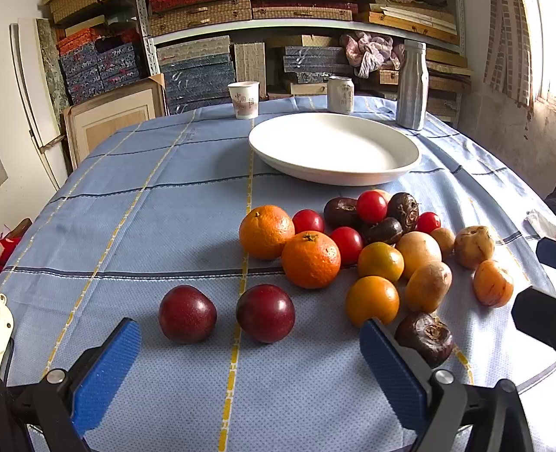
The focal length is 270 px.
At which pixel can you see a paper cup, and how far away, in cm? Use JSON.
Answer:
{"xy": [244, 99], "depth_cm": 54.3}

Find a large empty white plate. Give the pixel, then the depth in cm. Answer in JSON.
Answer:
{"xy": [333, 147], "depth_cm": 40.6}

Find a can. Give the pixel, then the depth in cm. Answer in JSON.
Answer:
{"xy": [340, 95], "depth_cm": 55.4}

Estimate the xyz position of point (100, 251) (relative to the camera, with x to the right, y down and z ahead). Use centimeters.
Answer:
(-19.3, 2.6, 24.3)

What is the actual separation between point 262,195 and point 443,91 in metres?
1.644

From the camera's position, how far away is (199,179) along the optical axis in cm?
35.0

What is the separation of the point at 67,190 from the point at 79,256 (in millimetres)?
210

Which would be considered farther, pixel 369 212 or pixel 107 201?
pixel 107 201

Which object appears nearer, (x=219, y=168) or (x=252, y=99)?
(x=219, y=168)

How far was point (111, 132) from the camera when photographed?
1.171m

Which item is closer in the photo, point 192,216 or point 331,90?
point 192,216

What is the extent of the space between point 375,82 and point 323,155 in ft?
3.890

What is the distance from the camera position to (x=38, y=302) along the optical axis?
183 mm

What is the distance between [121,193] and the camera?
0.338m

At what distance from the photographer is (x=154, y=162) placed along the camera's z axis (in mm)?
414

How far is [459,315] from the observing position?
16.7cm

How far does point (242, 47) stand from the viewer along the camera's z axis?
117.1 cm

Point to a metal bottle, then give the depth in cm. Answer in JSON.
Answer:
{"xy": [411, 84], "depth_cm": 46.9}

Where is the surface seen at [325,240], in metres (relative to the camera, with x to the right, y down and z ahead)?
(0.035, 0.010, 0.197)

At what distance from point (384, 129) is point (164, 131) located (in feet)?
1.564

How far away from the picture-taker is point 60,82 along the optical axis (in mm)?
1016
